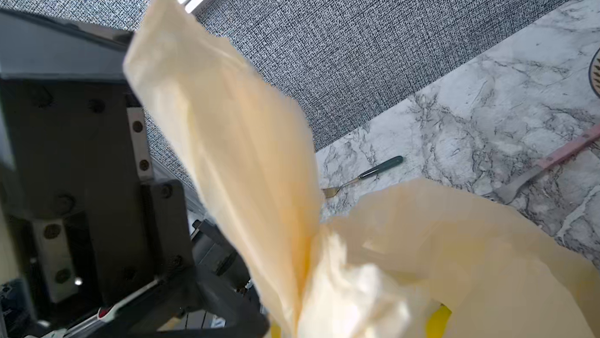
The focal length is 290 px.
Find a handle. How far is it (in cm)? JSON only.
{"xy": [394, 161], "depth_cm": 52.2}
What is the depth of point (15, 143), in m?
0.10
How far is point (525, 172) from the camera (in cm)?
37.5
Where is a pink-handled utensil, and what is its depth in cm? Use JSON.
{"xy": [506, 192], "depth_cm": 37.2}
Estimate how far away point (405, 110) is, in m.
0.61
